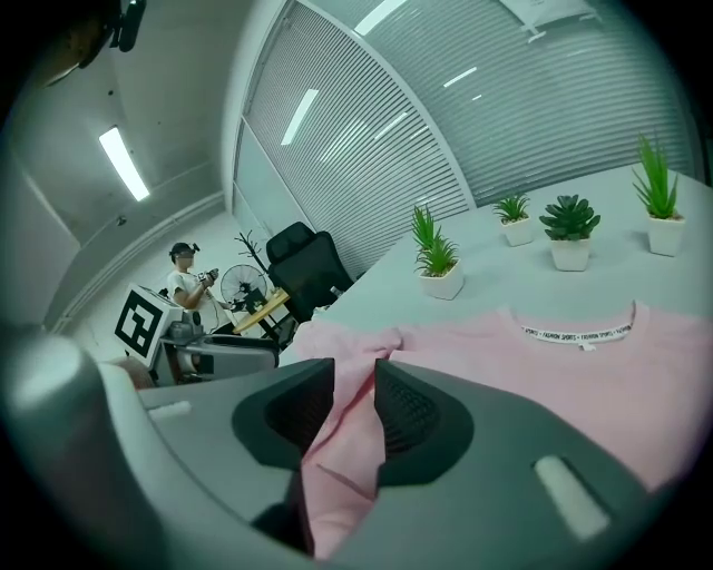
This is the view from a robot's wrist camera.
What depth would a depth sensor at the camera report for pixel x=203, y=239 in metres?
Approx. 2.43 m
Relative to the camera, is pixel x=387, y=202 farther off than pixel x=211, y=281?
No
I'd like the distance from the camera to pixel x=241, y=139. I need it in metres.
Approx. 1.24 m
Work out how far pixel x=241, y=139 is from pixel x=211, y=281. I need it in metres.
Approx. 1.46 m
